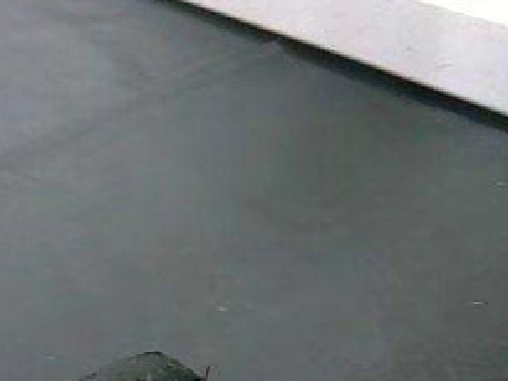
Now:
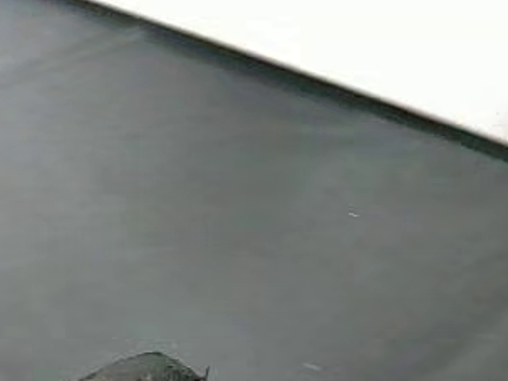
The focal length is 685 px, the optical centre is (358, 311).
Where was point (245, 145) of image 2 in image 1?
[376, 146]
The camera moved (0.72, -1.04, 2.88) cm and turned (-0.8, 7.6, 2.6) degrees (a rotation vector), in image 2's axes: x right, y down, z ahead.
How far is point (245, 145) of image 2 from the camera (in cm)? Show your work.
In image 1: (376, 146)
Lens distortion: small
Without the rotation = (376, 146) rotated by (0.8, -7.6, -2.6) degrees = (277, 136)
Shift in x = 277 - 245 = 32 px
Pixels from centre = 277 - 358 = -81 px
Depth = (focal length * move right - pixels from centre * move ahead) / shift = (685 * 0.72 - (-81) * 2.88) / 32 = (493.2 - (-233.28)) / 32 = 726.48 / 32 = 22.7 cm
